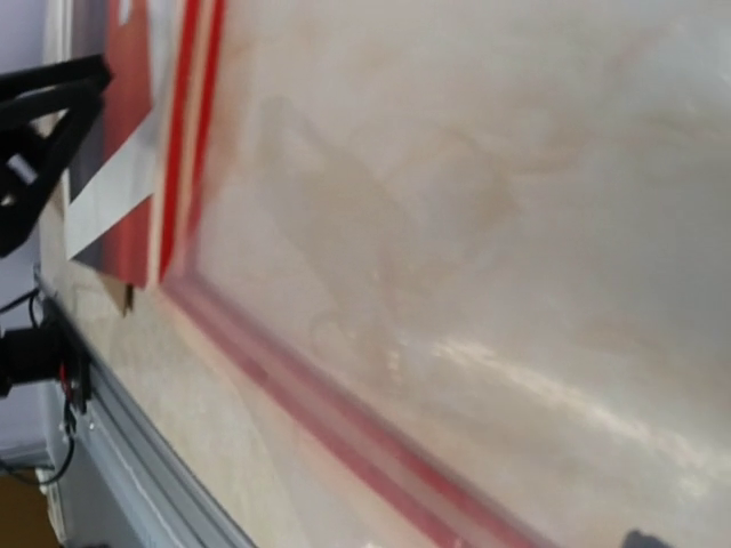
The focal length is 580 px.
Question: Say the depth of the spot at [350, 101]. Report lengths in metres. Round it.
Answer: That's 0.20 m.

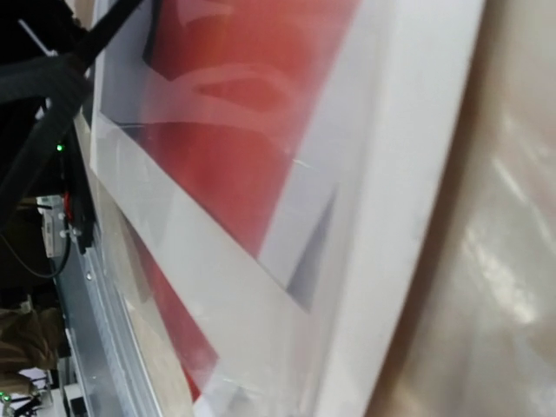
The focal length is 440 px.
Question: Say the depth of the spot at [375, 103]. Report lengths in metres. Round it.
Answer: That's 0.09 m.

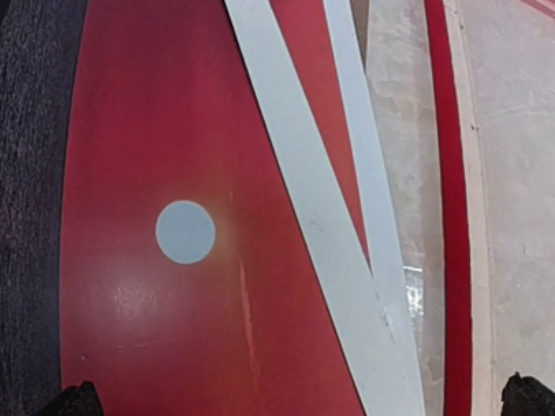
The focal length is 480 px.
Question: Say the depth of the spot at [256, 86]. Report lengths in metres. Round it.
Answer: That's 0.22 m.

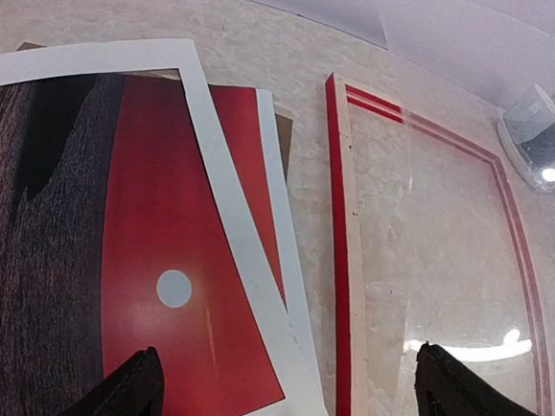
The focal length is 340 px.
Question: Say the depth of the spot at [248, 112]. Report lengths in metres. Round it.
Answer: That's 0.31 m.

